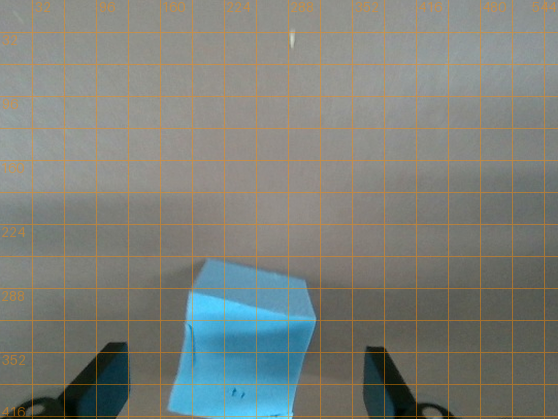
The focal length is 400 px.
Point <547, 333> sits 24 centimetres from the camera.
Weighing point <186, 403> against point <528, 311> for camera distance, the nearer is point <186, 403>.
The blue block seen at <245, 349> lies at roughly 17 centimetres from the camera.
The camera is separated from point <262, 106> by 22 centimetres.
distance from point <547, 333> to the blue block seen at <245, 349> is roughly 18 centimetres
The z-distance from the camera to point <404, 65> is 22 centimetres.
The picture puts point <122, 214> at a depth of 22 centimetres.
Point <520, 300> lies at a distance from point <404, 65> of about 15 centimetres.
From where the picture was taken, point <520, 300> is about 23 centimetres away.
